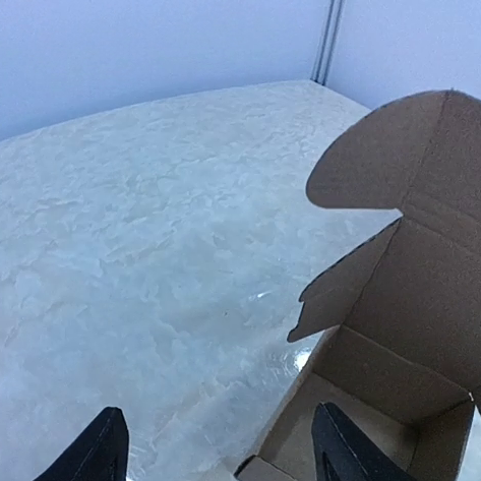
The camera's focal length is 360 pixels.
Operator: hand lined up w/ the brown cardboard box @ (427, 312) to within 1.9 inches? Answer yes or no.
Robot: no
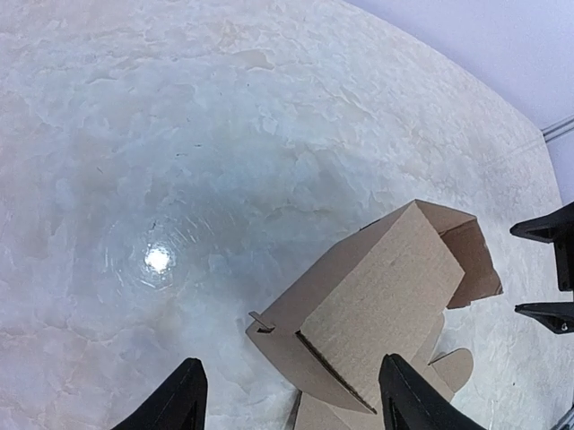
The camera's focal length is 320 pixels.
Operator: hand lined up w/ the brown cardboard box @ (371, 300) to within 1 inch? Answer yes or no.
Robot: no
